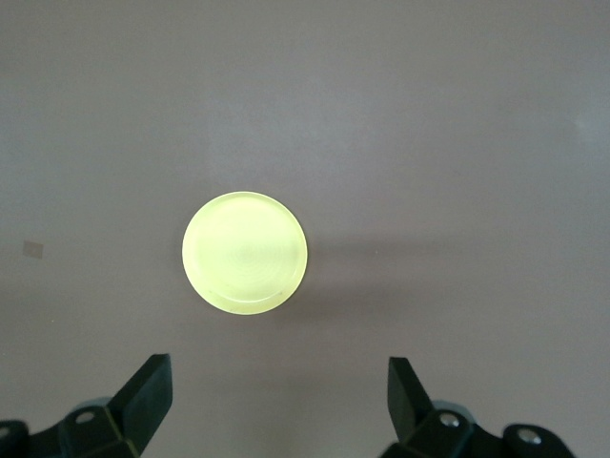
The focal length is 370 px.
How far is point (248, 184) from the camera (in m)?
0.55
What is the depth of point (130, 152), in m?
0.55
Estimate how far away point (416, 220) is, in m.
0.56
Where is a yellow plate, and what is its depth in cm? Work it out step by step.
Pixel: (244, 245)
Opposite edges: (182, 253), (306, 253)
Apparent size = 306 - 182 = 124 px
Actual size ~ 18.6 cm
Depth = focal length * actual size / apparent size = 370 * 18.6 / 124 = 55.5 cm
